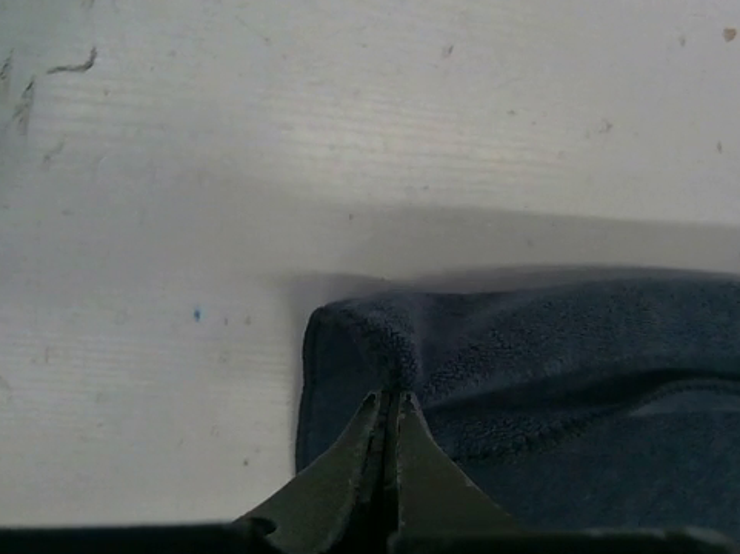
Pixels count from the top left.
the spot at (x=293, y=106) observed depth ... 0.22 meters
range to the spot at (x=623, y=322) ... 0.22 meters
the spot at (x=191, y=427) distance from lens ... 0.23 meters
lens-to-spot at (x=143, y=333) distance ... 0.22 meters
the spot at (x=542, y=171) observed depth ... 0.24 meters
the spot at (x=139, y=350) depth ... 0.23 meters
